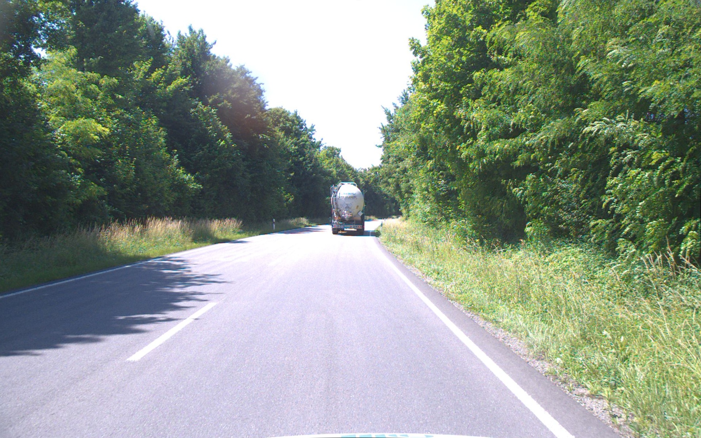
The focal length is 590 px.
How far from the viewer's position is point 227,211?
47.7 m

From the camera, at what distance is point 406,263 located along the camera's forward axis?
772 inches

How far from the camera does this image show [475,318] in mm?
9300

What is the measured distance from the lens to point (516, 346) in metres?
7.51

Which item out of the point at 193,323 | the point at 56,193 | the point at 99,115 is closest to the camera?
the point at 193,323

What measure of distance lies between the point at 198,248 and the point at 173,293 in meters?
15.2

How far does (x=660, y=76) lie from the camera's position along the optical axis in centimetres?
955

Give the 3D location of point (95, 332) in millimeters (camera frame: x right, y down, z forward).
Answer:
(-3371, 1440, 7606)

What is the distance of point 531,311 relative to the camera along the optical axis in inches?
388

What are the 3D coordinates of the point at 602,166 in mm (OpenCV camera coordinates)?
(5439, -1028, 13017)

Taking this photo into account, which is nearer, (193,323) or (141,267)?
(193,323)

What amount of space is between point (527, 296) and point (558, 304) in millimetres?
1187

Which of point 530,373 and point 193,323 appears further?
point 193,323

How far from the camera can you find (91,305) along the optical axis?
9839mm

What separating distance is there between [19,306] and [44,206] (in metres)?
12.4

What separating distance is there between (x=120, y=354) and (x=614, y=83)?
35.6 feet

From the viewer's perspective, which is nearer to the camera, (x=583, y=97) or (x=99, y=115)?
(x=583, y=97)

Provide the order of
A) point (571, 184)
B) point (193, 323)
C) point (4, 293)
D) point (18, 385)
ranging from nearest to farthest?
point (18, 385) → point (193, 323) → point (4, 293) → point (571, 184)

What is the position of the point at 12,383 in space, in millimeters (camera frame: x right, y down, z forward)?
(-3131, 1457, 5371)

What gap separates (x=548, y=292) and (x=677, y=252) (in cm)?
247

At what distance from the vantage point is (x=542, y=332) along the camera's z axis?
25.6 feet

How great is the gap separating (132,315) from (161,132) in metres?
32.2

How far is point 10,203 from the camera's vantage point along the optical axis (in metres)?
21.1
